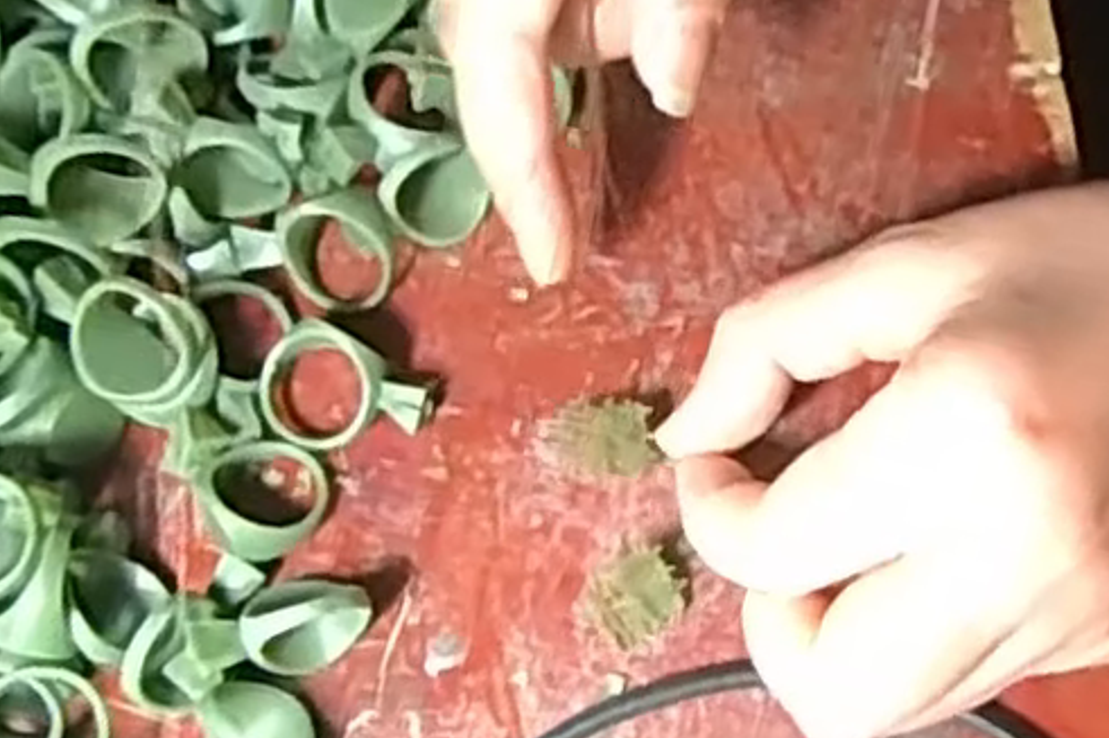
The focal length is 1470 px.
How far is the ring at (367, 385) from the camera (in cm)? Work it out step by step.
Edge pixels: (256, 387), (434, 387)
Actual span ~ 3.6 cm
Span in pixels = 434 - 256 = 178 px
Depth = focal length * actual span / span in pixels = 1470 * 3.6 / 178 = 29.7 cm
